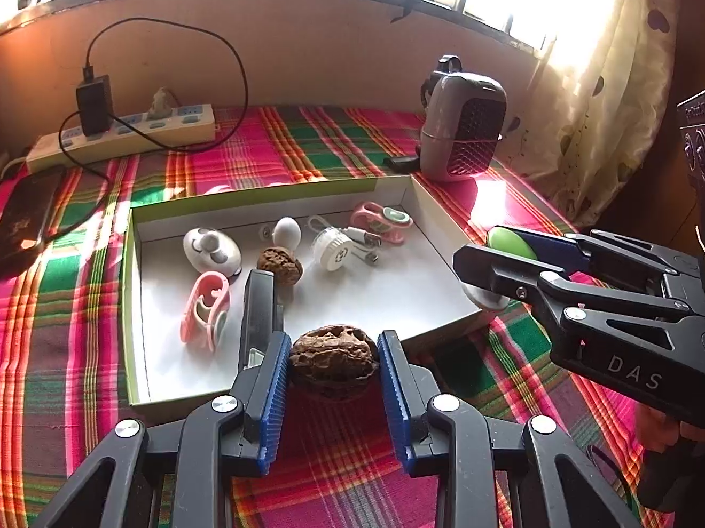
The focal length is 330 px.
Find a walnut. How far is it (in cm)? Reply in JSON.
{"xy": [334, 360], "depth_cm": 10.4}
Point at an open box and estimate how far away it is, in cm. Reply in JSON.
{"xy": [135, 299], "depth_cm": 17.9}
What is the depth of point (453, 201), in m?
0.348
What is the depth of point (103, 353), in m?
0.162
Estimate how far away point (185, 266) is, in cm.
21.8
